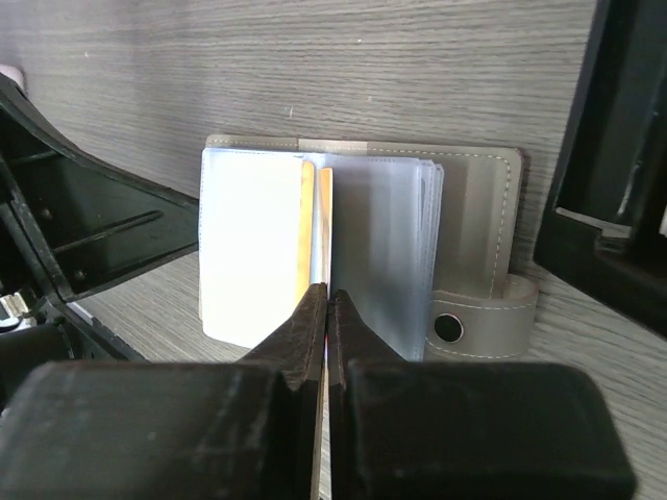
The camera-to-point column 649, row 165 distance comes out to 8.0cm.
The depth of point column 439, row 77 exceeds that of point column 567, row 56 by 2.4cm.
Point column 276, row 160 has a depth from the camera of 18.0cm.
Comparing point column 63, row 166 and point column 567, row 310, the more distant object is point column 63, row 166.
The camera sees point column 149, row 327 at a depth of 30.2cm.
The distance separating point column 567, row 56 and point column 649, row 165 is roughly 5.9cm.
